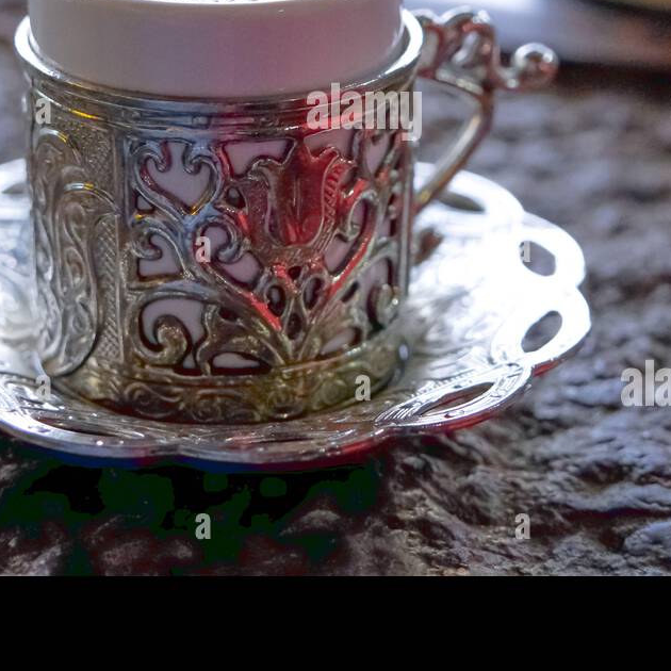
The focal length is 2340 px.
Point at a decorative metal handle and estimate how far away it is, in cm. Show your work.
Pixel: (473, 77)
Endpoints: (414, 214), (488, 15)
Apparent size = sqrt((488 - 414)^2 + (214 - 15)^2) = 212 px
Actual size: about 3.5 cm
Depth = focal length * actual size / apparent size = 2340 * 3.5 / 212 = 38.6 cm
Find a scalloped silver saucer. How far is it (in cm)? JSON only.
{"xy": [442, 320], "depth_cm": 37.9}
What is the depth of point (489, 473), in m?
0.367
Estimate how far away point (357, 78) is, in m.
0.346
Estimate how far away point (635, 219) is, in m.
0.454
